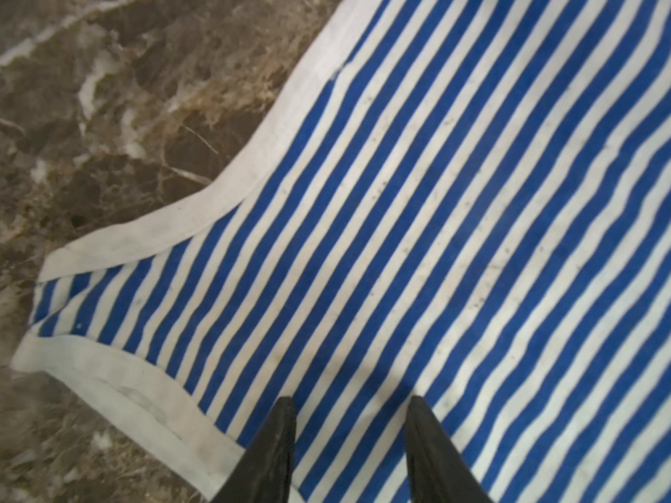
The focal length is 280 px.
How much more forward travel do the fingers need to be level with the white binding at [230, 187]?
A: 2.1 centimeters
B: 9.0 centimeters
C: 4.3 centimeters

C

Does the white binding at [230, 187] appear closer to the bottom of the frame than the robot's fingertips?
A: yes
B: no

B

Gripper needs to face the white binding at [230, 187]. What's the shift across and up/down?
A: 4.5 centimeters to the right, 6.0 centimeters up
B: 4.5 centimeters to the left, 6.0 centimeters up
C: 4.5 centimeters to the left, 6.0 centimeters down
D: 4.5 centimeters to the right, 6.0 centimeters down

B

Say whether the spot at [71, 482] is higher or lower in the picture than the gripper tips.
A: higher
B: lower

B

